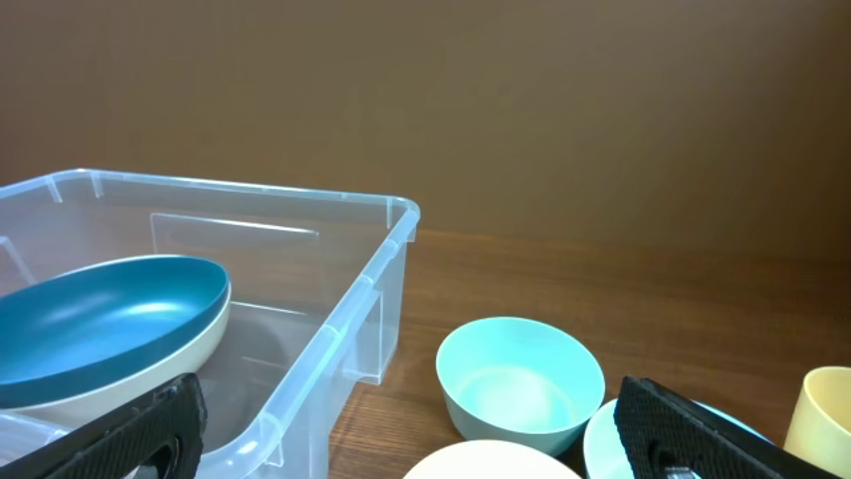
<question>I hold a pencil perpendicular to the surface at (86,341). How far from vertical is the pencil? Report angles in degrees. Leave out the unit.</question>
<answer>5</answer>
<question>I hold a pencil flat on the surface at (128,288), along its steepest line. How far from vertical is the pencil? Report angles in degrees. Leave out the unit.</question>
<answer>48</answer>
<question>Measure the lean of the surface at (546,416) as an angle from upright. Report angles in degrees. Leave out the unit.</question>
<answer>85</answer>
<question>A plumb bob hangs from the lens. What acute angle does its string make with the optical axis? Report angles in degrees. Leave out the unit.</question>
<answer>64</answer>
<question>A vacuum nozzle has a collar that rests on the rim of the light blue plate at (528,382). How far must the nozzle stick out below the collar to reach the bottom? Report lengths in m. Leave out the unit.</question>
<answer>0.05</answer>
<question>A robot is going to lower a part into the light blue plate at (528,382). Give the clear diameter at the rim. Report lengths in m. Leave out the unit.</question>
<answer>0.11</answer>
